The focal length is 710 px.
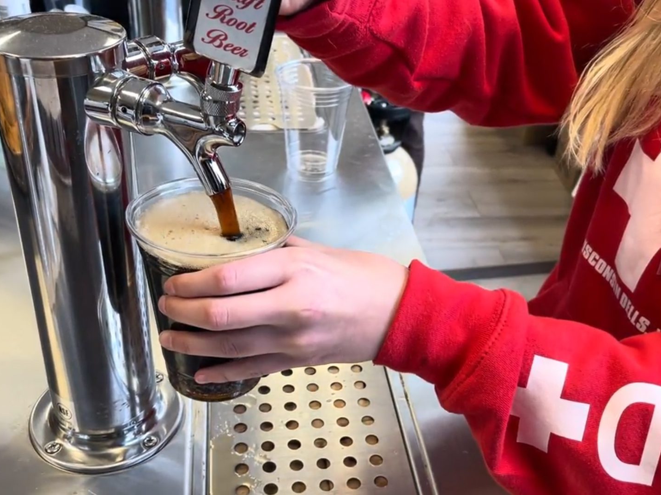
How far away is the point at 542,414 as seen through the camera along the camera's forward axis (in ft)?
1.47

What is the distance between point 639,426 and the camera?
438 millimetres

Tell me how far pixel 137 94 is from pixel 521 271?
1.77 meters

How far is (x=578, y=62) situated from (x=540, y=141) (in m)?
2.01

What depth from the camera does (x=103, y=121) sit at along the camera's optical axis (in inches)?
13.8

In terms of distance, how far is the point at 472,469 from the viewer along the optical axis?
0.52 m

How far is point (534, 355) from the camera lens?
0.45 m

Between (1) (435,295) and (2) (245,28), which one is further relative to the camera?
(1) (435,295)

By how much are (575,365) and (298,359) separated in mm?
178

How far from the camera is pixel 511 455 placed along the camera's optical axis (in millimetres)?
464

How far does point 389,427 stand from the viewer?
0.54 metres

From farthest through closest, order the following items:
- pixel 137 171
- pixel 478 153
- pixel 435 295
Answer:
pixel 478 153 > pixel 137 171 > pixel 435 295

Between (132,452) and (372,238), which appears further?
(372,238)

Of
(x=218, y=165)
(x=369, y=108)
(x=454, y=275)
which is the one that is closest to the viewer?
(x=218, y=165)

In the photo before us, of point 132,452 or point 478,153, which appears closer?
point 132,452

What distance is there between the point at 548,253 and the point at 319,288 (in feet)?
5.87

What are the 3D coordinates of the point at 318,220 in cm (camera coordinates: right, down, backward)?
(-1, -3, -77)

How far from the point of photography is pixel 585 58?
29.4 inches

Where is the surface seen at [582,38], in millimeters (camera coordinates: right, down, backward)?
(260, -215, -730)

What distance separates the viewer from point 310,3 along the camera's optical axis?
0.56 m

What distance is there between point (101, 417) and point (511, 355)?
0.90ft

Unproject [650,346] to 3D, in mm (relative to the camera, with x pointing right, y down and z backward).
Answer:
(212, 66, -468)

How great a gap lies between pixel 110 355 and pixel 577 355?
298 millimetres
